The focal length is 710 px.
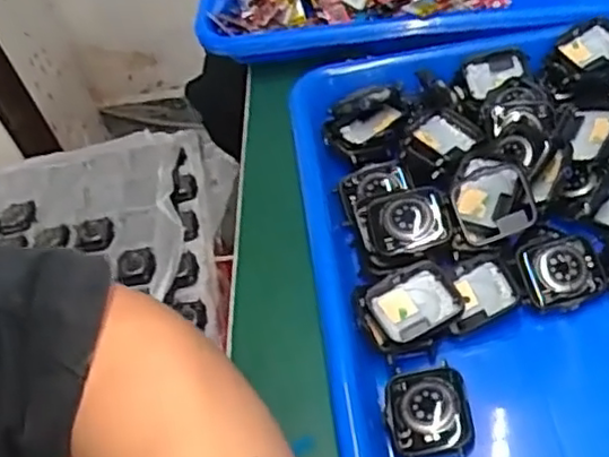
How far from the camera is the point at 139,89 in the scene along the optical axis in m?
1.524

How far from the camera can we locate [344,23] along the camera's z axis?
49.0 centimetres

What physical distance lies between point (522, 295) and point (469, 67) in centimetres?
17.8

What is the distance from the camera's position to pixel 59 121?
1.379m

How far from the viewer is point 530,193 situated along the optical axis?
37.3 cm

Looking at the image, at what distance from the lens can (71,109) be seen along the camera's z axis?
1.443 m

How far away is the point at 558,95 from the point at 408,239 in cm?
15.2

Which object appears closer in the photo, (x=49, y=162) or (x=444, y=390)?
(x=444, y=390)

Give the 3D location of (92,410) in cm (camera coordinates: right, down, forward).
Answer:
(-8.6, 7.5, 30.8)

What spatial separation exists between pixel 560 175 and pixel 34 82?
116.4cm

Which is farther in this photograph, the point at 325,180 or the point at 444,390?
the point at 325,180

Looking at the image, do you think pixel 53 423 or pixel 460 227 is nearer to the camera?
pixel 53 423

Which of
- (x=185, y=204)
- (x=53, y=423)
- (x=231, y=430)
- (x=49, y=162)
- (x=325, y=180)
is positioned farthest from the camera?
(x=49, y=162)

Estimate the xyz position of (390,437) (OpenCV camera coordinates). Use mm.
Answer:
(39, 94, 316)

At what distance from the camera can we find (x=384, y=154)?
41.2 centimetres

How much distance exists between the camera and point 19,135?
1279mm

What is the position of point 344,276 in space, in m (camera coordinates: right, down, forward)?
(0.021, 0.025, 0.374)

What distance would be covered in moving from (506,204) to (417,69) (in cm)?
12.4

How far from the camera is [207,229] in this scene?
32.00 inches

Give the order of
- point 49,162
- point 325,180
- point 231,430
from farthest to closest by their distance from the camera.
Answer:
point 49,162 → point 325,180 → point 231,430

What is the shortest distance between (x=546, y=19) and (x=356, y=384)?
0.278m

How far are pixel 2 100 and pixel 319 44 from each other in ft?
2.992

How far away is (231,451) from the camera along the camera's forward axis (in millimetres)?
267
